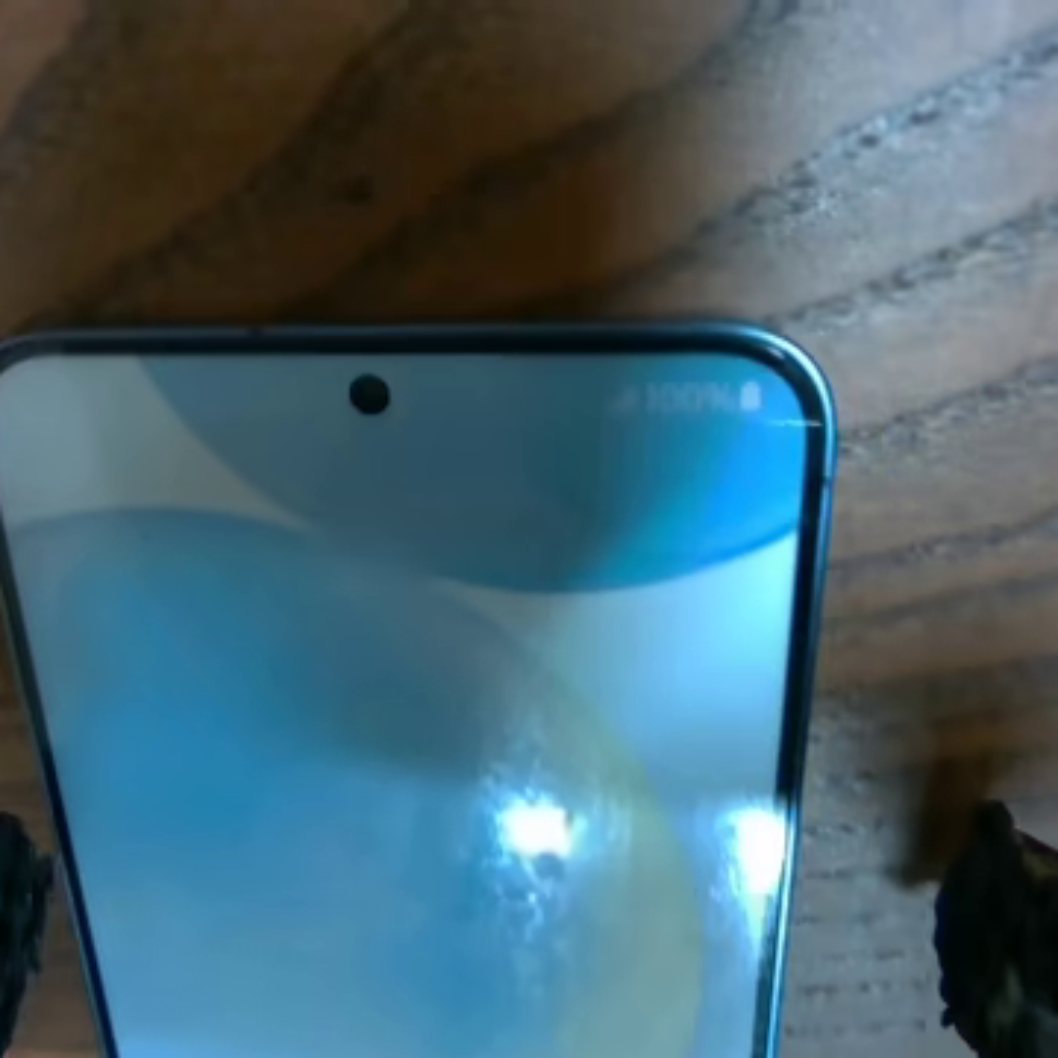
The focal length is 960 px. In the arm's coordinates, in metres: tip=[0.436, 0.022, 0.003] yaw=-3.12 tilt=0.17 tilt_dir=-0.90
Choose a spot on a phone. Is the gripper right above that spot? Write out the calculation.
Phone: pixel (415, 706)
Spot straight below the gripper: (499, 851)
Gap right in the image ≈ -0.008 m
Gap up in the image ≈ 0.017 m
Image right, in the arm's axes = (cos(yaw), sin(yaw)) = (cos(-3.12), sin(-3.12)) = (-1.000, -0.022)
Image up, in the arm's axes = (-sin(yaw), cos(yaw)) = (0.022, -1.000)
Move = gap right · image right + gap up · image up = -0.008 · (-1.000, -0.022) + 0.017 · (0.022, -1.000) = (0.008, -0.017) m
New position = tip + move = (0.436, 0.022) + (0.008, -0.017) = (0.444, 0.005) m
Length of the move = √(0.008² + (-0.017)²) = 0.019 m
Lined up (within 0.02 m)? 0.019 < 0.02, so yes
